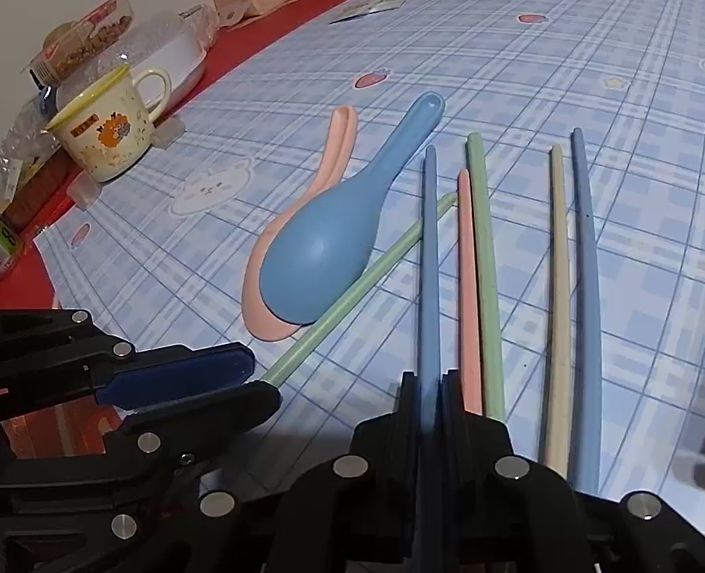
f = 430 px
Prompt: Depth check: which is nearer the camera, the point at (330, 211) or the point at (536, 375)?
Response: The point at (536, 375).

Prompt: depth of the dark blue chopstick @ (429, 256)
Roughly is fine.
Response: About 16 centimeters.

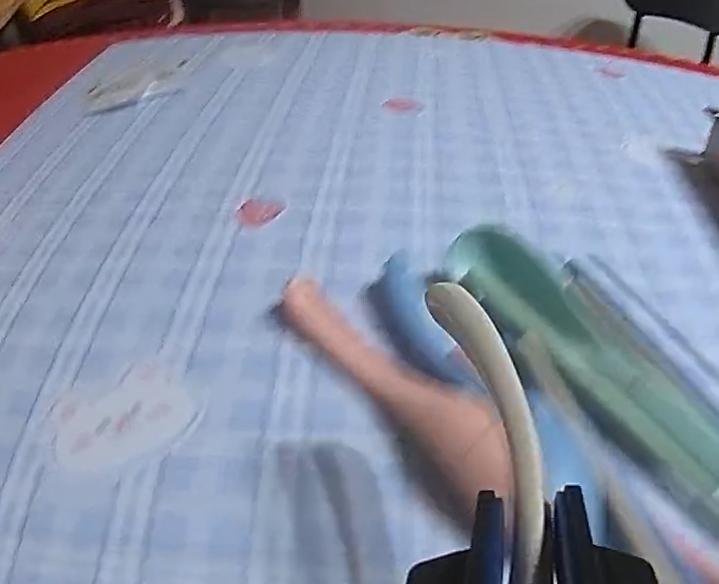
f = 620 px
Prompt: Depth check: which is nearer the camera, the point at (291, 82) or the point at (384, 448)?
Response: The point at (384, 448).

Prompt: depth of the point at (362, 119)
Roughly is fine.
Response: About 41 centimeters.

